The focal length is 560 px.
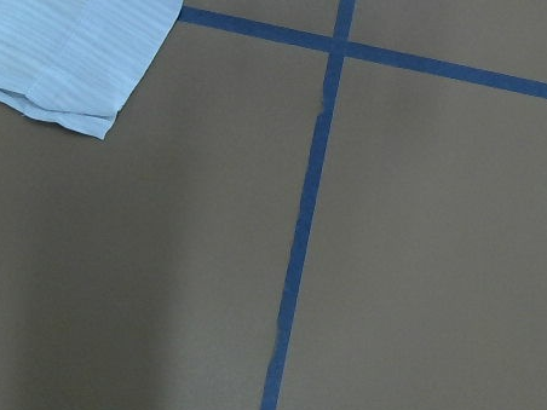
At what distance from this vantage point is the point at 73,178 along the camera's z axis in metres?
0.348

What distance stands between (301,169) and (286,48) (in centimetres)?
7.8

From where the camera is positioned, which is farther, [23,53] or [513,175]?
[513,175]

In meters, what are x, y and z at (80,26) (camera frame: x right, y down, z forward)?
(-0.119, -0.110, 0.341)

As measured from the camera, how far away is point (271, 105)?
13.90 inches

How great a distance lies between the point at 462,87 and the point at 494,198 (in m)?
0.076

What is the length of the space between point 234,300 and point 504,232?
0.594 ft

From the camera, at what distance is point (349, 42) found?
1.161ft

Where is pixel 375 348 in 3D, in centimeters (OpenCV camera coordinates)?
(6.6, 9.2, 36.4)

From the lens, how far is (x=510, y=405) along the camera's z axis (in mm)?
372

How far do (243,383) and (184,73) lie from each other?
19.9 centimetres

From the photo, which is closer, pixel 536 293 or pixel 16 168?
pixel 16 168

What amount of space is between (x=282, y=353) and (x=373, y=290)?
7.0 centimetres

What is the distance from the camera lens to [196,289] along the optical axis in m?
0.355

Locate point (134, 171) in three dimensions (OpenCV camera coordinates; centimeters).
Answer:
(-8.6, -2.1, 35.0)

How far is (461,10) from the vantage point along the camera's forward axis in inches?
14.07

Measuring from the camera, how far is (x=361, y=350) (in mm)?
363

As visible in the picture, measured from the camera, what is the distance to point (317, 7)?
1.153ft

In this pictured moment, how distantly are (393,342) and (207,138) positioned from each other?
0.177 meters

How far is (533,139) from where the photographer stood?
364mm
